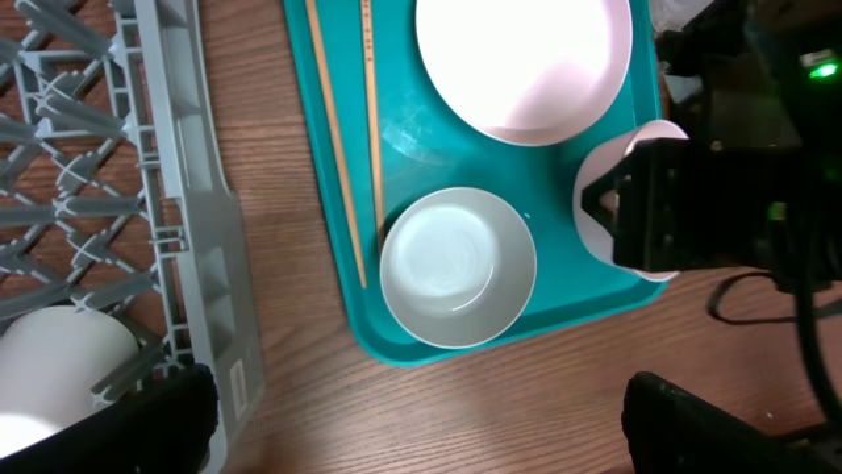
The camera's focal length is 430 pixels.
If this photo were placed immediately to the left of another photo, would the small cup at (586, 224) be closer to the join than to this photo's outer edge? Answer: yes
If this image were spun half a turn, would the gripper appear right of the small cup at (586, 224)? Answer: yes
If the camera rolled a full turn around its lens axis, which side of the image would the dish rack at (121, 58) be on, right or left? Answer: left
